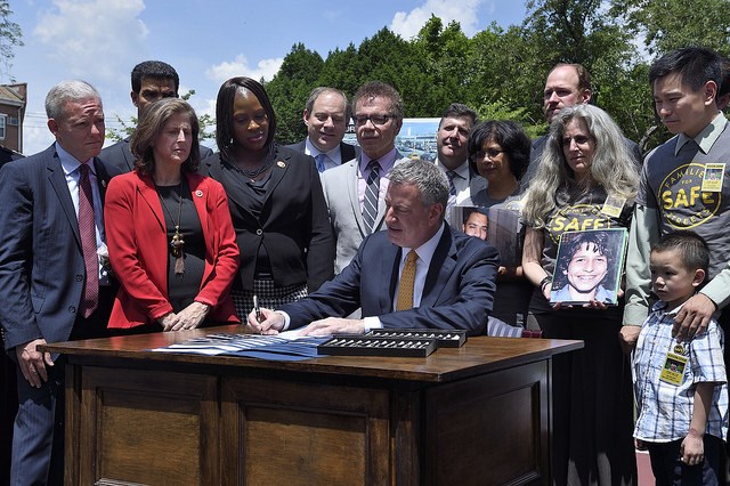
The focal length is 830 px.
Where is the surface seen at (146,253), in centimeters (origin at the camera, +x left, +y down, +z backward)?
(109, 5, -417)

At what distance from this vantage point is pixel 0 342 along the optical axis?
4.69 m

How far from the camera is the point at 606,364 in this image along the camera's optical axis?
4.30 m

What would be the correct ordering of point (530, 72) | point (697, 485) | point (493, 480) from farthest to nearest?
point (530, 72) > point (697, 485) > point (493, 480)

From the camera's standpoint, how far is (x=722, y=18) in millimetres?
28672

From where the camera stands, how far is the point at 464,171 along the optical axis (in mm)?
5531

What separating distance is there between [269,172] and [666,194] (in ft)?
6.98

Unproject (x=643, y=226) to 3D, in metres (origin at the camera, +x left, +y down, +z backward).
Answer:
(-1.39, -0.08, -4.16)

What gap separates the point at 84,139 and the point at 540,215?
246cm

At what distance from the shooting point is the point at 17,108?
59.6 meters

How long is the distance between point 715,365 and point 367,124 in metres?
2.58

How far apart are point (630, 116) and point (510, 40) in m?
5.73

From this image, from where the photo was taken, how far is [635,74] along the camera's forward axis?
30.0 metres

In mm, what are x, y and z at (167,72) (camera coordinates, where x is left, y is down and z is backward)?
(1310, -1129, -5523)

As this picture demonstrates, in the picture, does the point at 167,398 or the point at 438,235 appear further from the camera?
the point at 438,235

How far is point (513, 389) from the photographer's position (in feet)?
10.3

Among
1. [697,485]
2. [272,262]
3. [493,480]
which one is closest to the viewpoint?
[493,480]

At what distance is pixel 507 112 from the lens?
31.0 m

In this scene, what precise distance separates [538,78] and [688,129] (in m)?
28.1

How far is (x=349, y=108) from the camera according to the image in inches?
257

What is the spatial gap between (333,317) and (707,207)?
5.94 feet

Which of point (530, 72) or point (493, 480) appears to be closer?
point (493, 480)
